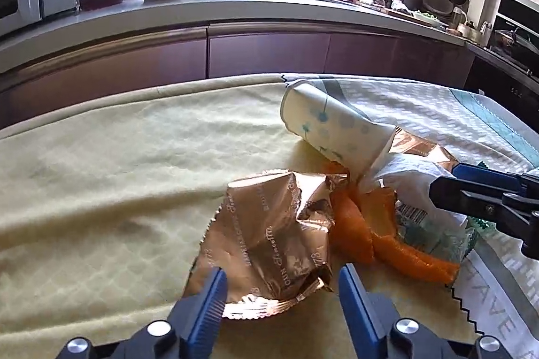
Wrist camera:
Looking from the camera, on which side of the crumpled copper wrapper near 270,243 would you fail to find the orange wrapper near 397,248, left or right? Left
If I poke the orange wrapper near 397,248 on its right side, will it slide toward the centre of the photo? Yes
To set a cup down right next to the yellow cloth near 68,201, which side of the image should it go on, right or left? Left
